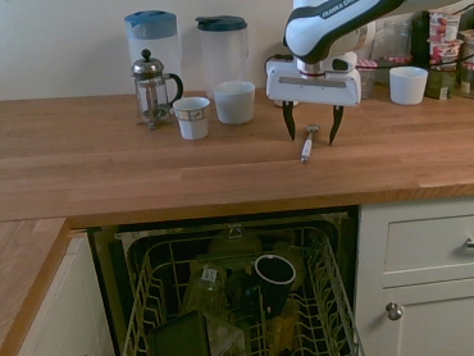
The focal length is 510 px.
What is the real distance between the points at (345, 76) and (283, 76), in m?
0.132
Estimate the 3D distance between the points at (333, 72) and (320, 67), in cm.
3.0
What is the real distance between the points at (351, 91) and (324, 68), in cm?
7.6
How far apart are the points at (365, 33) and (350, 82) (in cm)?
13.2
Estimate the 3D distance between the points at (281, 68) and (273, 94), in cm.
6.1
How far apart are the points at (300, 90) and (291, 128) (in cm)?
9.8
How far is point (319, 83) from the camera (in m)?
1.058
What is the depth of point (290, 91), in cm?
107.9
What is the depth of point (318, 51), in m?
0.867
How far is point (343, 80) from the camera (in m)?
1.038
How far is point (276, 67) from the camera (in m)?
1.062
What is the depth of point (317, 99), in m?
1.072
